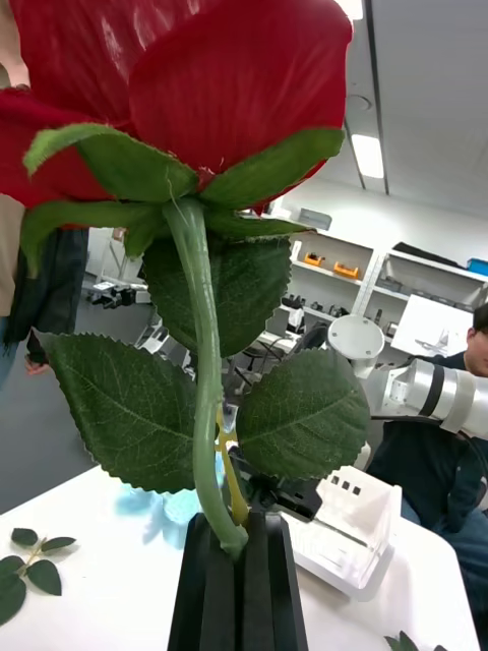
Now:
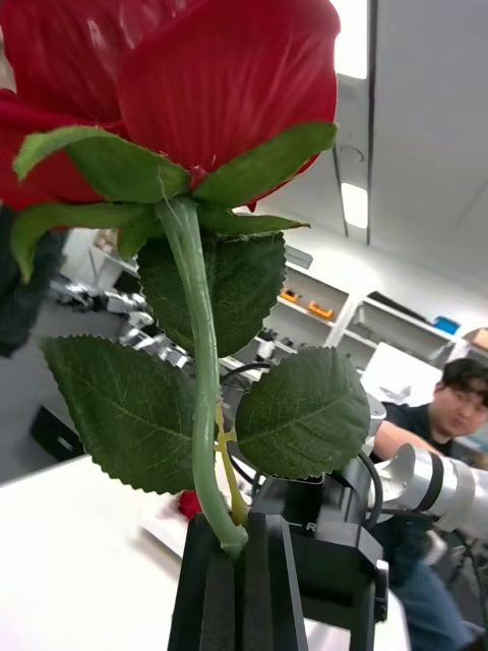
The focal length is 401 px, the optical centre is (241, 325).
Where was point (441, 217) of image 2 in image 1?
[462, 153]
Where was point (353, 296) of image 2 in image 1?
[377, 251]
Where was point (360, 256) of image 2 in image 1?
[380, 208]
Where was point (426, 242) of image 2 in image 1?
[448, 183]
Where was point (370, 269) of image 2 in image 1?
[392, 219]
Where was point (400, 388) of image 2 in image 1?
[436, 338]
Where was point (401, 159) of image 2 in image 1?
[411, 99]
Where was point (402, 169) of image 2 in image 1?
[413, 110]
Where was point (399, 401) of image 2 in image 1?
[435, 352]
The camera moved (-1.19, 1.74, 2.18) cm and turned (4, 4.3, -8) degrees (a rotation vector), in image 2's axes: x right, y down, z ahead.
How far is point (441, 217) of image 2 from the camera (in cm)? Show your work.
In image 1: (462, 153)
Lens distortion: small
With the camera's turn undone = (462, 153) rotated by (-4, -4.3, 8) degrees = (438, 219)
Parallax in x = 438 − 441 = -3 px, too small to triangulate
Depth by eye ≈ 408.6 cm
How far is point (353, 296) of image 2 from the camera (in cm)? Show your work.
In image 1: (377, 251)
Lens distortion: small
With the camera's turn undone = (377, 251) rotated by (-4, -4.3, 8) degrees = (350, 298)
Parallax in x = 350 − 353 = -3 px, too small to triangulate
Depth by eye ≈ 564.2 cm
